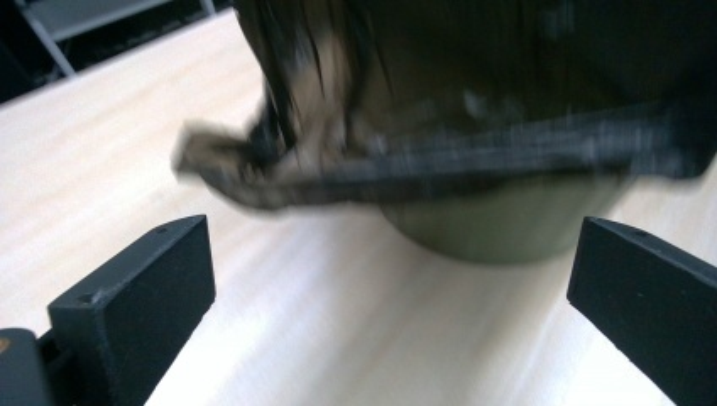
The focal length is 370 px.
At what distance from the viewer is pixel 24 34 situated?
5.277 feet

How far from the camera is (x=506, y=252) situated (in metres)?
0.20

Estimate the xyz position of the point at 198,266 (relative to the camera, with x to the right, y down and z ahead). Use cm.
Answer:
(-3.4, 1.4, 7.9)

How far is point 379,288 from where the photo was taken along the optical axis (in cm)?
21.3

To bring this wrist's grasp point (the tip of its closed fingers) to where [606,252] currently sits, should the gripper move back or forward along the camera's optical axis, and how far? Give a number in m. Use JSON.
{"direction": "back", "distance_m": 0.036}

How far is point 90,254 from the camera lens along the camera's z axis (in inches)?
9.56

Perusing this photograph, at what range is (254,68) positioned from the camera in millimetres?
398

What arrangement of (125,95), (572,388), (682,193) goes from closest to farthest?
1. (572,388)
2. (682,193)
3. (125,95)

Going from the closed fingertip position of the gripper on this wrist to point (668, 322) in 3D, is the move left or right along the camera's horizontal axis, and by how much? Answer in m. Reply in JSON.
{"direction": "right", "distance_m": 0.046}

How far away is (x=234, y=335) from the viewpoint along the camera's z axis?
0.656ft

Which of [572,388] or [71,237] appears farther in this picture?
[71,237]

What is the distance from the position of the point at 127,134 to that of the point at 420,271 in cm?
29.0

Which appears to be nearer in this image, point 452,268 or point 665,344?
point 665,344

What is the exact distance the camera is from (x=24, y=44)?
1645mm

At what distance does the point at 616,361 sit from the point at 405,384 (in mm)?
104

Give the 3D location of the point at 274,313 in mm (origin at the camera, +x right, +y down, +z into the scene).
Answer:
(-47, 62, 207)

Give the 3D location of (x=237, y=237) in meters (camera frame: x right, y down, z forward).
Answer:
(-0.081, 0.023, 0.244)

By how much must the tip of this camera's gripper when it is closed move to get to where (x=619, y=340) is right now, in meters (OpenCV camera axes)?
(0.044, 0.021, -0.039)

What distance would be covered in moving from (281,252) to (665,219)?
0.802ft

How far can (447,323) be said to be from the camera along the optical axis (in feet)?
0.65

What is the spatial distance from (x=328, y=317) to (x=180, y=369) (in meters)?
0.08

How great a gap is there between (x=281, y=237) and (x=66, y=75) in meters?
1.94

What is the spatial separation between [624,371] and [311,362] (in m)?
0.15

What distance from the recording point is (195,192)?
0.904ft

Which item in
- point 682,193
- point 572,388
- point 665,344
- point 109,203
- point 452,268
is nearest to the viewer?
point 665,344

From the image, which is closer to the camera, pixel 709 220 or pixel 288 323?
pixel 288 323

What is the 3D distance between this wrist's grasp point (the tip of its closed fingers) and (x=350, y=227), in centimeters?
13.2
